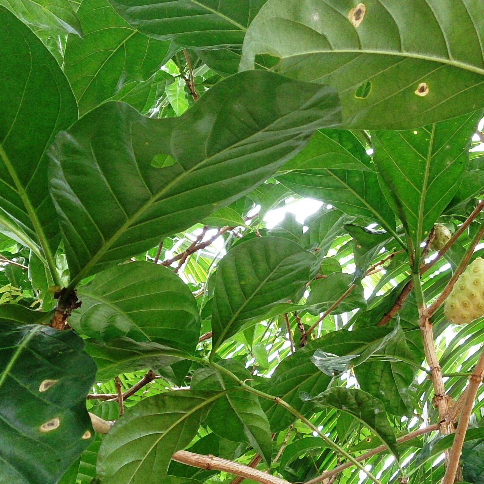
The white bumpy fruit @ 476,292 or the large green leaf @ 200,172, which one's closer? the large green leaf
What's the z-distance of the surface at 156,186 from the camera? 0.497m
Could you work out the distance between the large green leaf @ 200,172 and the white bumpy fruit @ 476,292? 0.335m
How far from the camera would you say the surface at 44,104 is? 0.499m
